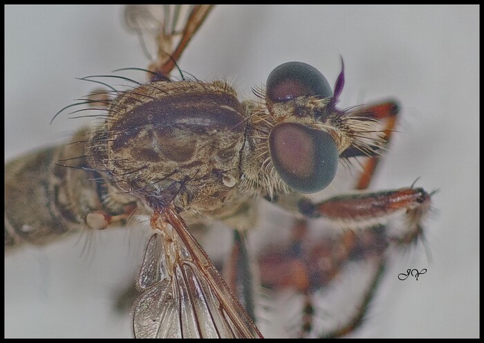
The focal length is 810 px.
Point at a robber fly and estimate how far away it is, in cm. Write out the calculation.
Pixel: (219, 182)
Edge pixels: (12, 161), (426, 209)
Size in the image = √((426 - 12)² + (209 - 161)²) = 417 px
Actual size ≈ 1.1 cm
Distance = focal length · actual size / size in the image = 810 · 1.1 / 417 = 2.1 cm
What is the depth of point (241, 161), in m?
0.021
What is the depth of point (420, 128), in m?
0.028
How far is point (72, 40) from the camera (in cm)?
2.8
